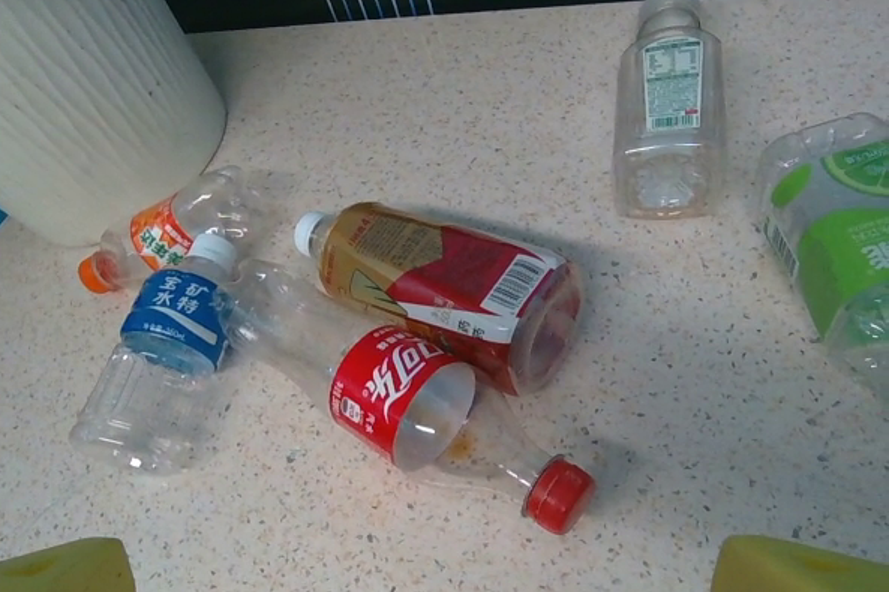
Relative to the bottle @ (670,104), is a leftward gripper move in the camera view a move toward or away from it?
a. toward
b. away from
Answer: b
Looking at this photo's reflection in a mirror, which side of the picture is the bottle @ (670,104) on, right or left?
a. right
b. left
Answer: b
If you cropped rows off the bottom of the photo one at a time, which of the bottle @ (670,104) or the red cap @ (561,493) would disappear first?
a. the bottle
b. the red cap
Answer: b
